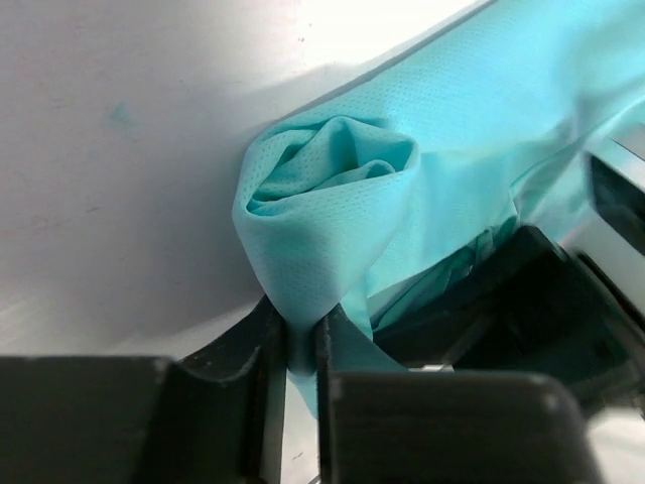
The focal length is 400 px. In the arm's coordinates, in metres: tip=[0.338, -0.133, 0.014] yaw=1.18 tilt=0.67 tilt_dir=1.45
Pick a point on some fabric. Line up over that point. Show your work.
Fabric: pixel (373, 197)
Going straight down, the gripper lands at: (302, 288)
Error right in the picture ≈ 0.016 m
Error up in the picture ≈ 0.045 m
Picture right, in the arm's axes = (cos(yaw), sin(yaw)) = (cos(1.18), sin(1.18)) = (0.381, 0.925)
Picture up, in the arm's axes = (-sin(yaw), cos(yaw)) = (-0.925, 0.381)
Move = error right · picture right + error up · picture up = 0.016 · (0.381, 0.925) + 0.045 · (-0.925, 0.381) = (-0.036, 0.032) m
New position = tip + move = (0.338, -0.133) + (-0.036, 0.032) = (0.302, -0.101) m
Length of the move = √((-0.036)² + 0.032²) = 0.048 m
Lined up before moving (within 0.02 m)? 0.048 ≥ 0.02, so no
